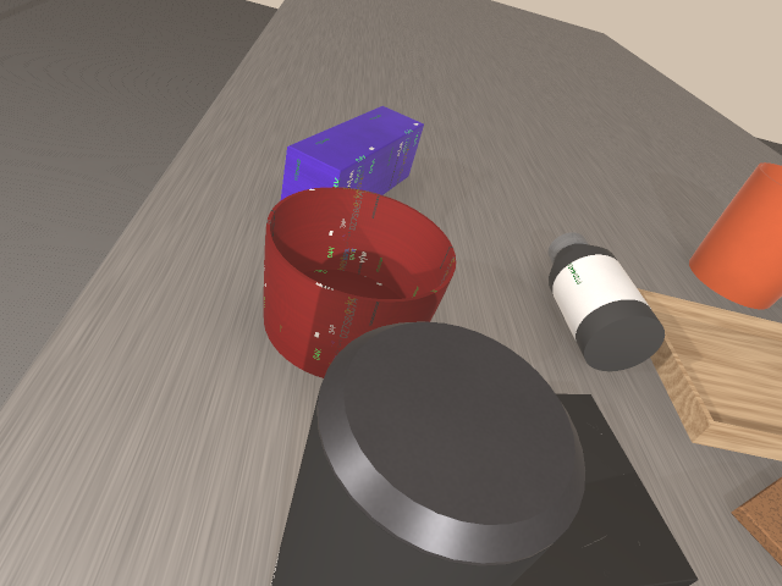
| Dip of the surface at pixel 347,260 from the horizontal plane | 85° |
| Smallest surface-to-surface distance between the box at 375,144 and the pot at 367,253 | 39 millimeters |
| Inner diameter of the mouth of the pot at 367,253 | 97 millimeters |
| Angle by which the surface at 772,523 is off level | 0° |
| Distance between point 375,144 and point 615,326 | 212 millimeters |
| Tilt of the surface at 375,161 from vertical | 0° |
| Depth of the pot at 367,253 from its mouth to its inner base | 58 millimeters |
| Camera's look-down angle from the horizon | 38° |
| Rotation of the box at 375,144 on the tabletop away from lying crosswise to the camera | 63° |
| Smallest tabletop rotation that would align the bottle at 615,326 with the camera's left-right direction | 86° |
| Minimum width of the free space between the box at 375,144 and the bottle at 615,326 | 143 millimeters |
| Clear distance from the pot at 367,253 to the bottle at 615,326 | 99 millimeters |
